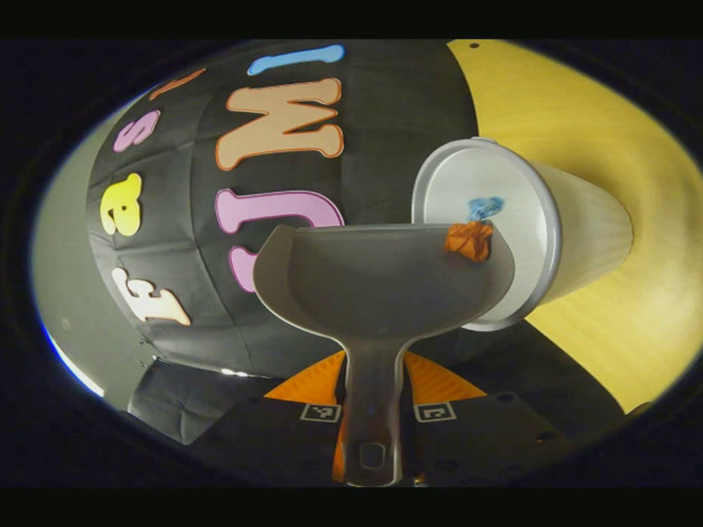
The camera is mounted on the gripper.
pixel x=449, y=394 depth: 8 cm
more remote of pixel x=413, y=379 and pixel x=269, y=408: pixel x=413, y=379
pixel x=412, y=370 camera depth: 10 cm
